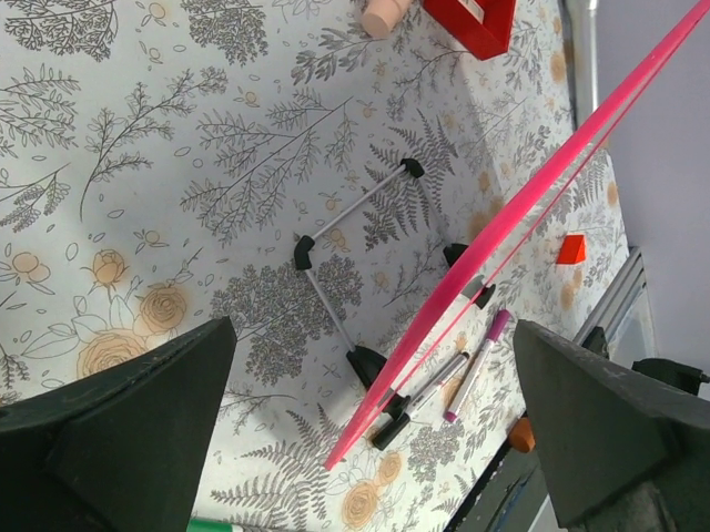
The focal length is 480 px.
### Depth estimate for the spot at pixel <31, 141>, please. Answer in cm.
Approximately 25.1 cm.

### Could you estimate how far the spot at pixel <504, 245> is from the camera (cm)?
It's roughly 53.4 cm from the lens.

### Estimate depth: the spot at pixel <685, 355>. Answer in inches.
The camera is 34.1 in from the spot at pixel <685, 355>.

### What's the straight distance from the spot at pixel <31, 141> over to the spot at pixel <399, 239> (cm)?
Approximately 27.4 cm.

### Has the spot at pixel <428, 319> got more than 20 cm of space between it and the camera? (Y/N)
N

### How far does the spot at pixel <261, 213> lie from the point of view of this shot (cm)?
Roughly 33.7 cm from the viewpoint.

